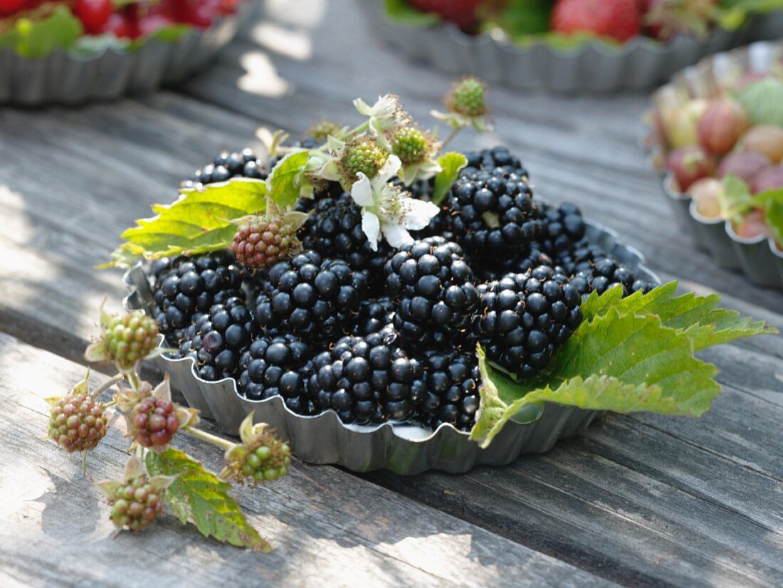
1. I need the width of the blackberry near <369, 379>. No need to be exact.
I'd put it at 0.02 m.
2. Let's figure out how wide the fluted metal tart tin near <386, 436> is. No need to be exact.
roughly 0.10 m
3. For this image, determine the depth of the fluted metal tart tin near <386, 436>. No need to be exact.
That's 0.29 m.
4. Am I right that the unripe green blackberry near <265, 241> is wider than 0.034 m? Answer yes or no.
No.
